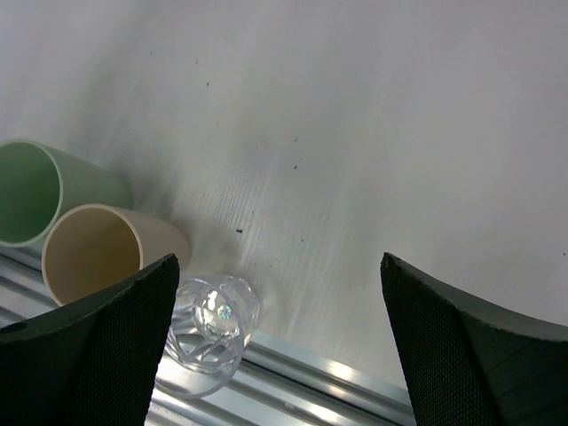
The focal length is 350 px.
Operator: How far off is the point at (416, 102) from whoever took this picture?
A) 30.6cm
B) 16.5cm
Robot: A
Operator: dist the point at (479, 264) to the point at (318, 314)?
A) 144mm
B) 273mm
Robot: A
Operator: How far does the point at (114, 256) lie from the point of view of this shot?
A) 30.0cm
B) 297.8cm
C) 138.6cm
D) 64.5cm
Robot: A
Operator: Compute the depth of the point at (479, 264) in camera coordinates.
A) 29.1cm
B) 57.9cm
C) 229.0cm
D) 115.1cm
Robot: A
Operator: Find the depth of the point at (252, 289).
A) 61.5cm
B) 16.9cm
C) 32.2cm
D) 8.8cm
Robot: C
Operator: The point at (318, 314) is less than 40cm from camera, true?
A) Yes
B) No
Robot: A
